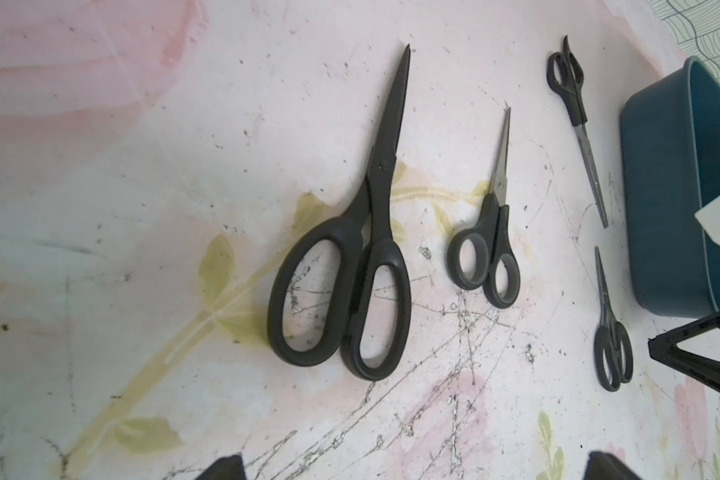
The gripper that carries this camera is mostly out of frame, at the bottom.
Question: Operator question: is the black scissors at (381, 166) to the gripper's left in this view?
A) No
B) Yes
Answer: B)

Question: How far ahead along the tool axis is the black scissors at (381, 166) from the TCP?
A) 12.6 inches
B) 5.0 inches
C) 8.0 inches
Answer: B)

